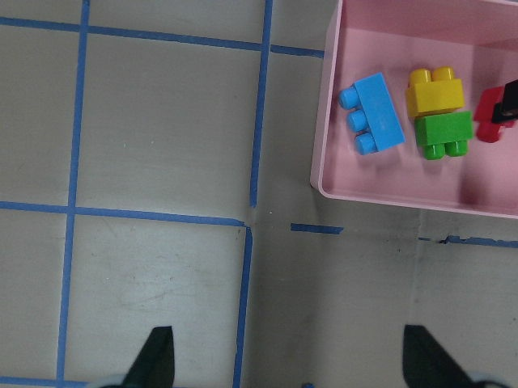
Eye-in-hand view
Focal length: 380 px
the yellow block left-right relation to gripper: right
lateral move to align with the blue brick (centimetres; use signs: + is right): 13.2
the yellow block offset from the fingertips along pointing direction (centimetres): 34.7
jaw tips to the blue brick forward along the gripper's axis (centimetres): 34.1
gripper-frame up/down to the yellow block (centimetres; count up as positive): 15.2
